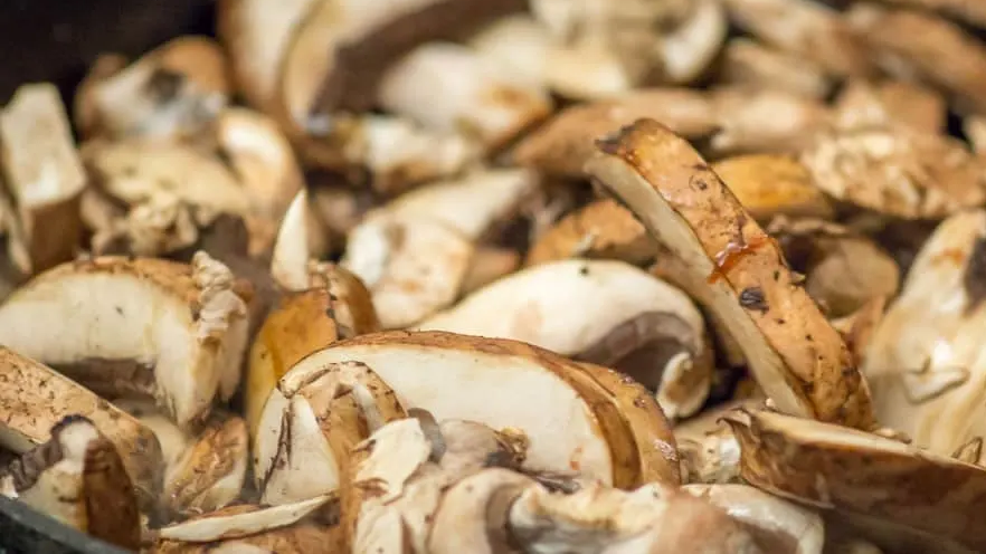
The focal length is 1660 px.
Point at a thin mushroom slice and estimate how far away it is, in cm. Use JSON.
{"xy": [470, 389], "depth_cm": 21.2}
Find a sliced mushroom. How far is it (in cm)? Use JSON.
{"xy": [733, 274], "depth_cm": 21.9}
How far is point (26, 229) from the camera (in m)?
0.273
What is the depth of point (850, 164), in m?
0.270
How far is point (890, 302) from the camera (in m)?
0.266
